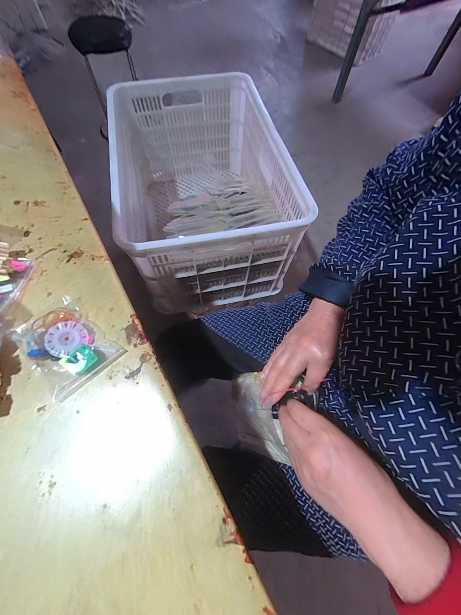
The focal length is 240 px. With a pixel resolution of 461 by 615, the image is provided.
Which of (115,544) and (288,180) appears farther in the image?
(288,180)

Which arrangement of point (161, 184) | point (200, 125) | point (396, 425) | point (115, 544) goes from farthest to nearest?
point (161, 184) → point (200, 125) → point (115, 544) → point (396, 425)

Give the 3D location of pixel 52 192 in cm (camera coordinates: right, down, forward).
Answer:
(-27.6, -17.8, 37.5)

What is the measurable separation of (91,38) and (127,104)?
0.928 metres

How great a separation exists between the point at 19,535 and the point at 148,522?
111 mm

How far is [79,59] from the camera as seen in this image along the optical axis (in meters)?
1.638

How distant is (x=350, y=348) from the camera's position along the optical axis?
21.7 cm

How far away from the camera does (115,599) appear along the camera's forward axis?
19.7cm

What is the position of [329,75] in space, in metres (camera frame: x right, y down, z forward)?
(0.800, -1.883, 1.961)

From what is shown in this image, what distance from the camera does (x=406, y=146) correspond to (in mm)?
322

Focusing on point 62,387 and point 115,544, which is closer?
point 115,544

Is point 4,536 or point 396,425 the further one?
point 4,536

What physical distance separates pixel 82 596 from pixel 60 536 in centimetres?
4.7

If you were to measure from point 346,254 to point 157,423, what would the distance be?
12.42 inches

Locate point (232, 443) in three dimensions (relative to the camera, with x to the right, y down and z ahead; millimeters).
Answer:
(6, 471, 838)

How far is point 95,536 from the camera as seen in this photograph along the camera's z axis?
0.693 feet

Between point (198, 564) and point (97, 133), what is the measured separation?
175.3cm

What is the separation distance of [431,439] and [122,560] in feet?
0.882

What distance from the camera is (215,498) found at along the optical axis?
22.5cm

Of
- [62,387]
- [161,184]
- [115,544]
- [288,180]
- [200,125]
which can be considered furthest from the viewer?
[161,184]

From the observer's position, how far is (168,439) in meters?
0.243

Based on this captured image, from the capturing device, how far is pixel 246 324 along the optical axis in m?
0.481

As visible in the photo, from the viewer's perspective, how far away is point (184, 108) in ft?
2.520
